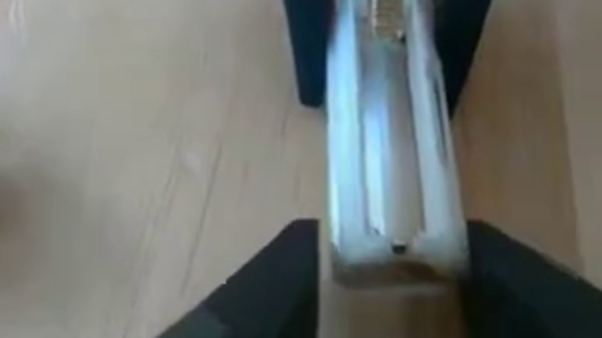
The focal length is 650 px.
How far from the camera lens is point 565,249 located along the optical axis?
122mm

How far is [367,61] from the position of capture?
0.12 meters

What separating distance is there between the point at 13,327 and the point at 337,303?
0.06 metres

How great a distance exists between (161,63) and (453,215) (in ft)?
0.27

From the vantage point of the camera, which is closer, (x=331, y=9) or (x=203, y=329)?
(x=203, y=329)

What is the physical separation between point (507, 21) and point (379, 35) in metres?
0.05

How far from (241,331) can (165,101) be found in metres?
0.09

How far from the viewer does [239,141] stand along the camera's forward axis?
138 mm

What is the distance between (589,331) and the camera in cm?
6.8

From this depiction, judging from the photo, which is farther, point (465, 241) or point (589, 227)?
point (589, 227)

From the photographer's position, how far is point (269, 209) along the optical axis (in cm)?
12.9

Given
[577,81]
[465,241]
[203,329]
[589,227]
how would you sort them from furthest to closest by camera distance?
1. [577,81]
2. [589,227]
3. [465,241]
4. [203,329]

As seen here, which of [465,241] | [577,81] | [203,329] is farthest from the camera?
[577,81]

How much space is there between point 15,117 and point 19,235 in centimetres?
3.0

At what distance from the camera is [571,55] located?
149mm

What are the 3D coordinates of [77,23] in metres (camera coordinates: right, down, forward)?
(-0.055, -0.036, 0.159)

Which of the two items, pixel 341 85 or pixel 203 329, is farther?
pixel 341 85

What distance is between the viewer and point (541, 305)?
0.245 feet

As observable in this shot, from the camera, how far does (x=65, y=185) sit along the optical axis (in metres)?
0.13

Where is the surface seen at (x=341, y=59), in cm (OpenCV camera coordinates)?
(0.7, -2.0, 12.0)

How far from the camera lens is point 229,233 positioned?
0.13 metres

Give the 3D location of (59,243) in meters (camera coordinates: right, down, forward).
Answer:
(-0.046, 0.014, 0.126)

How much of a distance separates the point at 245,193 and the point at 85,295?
3.5cm
